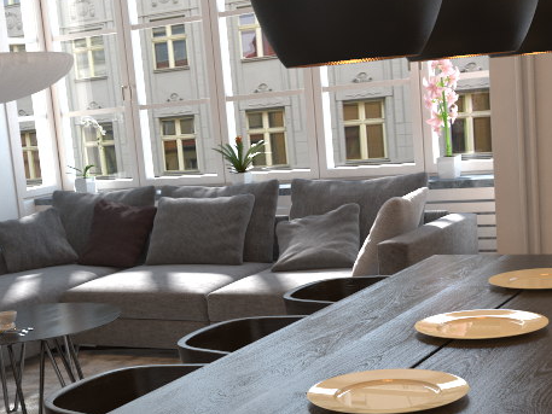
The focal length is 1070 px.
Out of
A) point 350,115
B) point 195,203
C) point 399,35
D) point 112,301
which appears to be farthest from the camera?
point 350,115

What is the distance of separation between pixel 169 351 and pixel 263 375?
3.36 metres

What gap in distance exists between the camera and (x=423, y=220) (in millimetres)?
5798

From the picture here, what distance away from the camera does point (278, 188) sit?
20.6 feet

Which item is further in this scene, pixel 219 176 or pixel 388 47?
pixel 219 176

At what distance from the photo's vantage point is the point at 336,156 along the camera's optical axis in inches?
2543

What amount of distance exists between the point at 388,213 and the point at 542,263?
130 cm

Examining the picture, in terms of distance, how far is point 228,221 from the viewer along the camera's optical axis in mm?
6149

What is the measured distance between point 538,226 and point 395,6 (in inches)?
129

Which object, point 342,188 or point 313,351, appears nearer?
point 313,351

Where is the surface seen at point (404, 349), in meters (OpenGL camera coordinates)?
(0.33, -0.37, -2.79)

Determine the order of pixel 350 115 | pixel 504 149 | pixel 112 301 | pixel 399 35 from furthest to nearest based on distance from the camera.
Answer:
pixel 350 115, pixel 112 301, pixel 504 149, pixel 399 35

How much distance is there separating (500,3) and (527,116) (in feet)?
8.37

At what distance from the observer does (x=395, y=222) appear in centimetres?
514

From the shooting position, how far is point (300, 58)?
2154 millimetres

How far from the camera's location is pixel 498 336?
2796 millimetres

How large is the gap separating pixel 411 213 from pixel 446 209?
0.85 meters

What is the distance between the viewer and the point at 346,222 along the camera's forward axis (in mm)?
5807

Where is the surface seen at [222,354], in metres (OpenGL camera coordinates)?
(-0.15, -0.41, -2.95)

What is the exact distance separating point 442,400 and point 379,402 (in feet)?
0.45

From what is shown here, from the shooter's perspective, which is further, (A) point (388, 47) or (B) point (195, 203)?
(B) point (195, 203)

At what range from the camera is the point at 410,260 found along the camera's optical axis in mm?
4917

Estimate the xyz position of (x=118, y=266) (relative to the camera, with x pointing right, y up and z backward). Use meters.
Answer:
(-0.95, -0.36, -6.41)
